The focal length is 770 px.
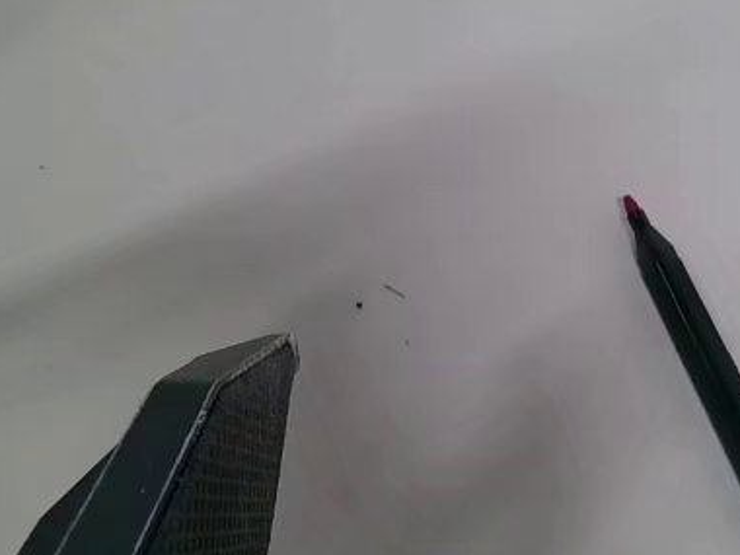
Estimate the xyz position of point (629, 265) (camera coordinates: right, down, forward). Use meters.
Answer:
(0.065, -0.003, 0.188)

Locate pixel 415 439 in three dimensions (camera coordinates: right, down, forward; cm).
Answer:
(1.0, 3.3, 15.7)

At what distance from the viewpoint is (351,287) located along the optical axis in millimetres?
172

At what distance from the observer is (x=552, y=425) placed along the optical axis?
16.4 cm

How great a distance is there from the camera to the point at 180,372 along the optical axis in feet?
0.264

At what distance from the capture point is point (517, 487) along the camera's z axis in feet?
0.511

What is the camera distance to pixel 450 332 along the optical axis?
17.1cm

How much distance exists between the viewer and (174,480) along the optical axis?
0.063 meters

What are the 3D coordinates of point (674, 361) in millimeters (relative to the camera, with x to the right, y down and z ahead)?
(73, 20, 178)

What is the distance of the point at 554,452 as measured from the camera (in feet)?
0.529

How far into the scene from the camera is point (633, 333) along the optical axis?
18.0 centimetres

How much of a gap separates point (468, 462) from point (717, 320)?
0.074 m

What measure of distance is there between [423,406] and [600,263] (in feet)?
0.197

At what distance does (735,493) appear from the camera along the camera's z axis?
163 mm
